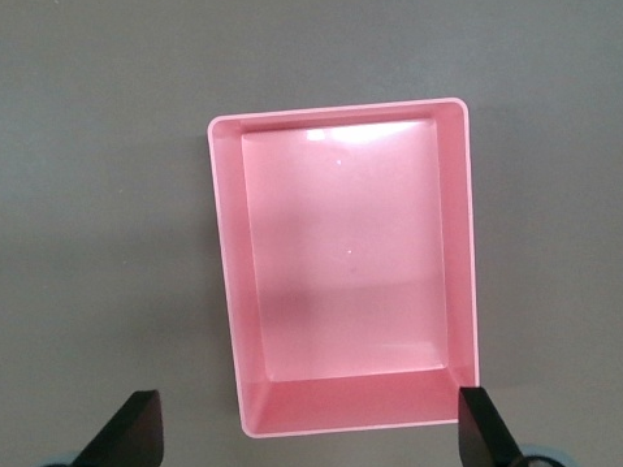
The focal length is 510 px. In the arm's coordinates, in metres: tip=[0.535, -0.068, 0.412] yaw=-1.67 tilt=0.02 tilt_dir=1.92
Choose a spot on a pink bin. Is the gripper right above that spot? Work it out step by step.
Pink bin: pixel (345, 217)
Where the gripper would land: (337, 221)
Offset right in the picture ~ 0.010 m
Offset up in the picture ~ 0.003 m
Picture right, in the arm's axes = (cos(yaw), sin(yaw)) = (cos(-1.67), sin(-1.67)) = (-0.099, -0.995)
Picture up, in the arm's axes = (-sin(yaw), cos(yaw)) = (0.995, -0.099)
Move = offset right * picture right + offset up * picture up = 0.010 * (-0.099, -0.995) + 0.003 * (0.995, -0.099) = (0.002, -0.010) m
Target = tip + move = (0.535, -0.068) + (0.002, -0.010) = (0.537, -0.078) m
Distance to move = sqrt(0.002**2 + (-0.010)**2) = 0.010 m
Lined up (within 0.02 m)? 0.010 < 0.02, so yes
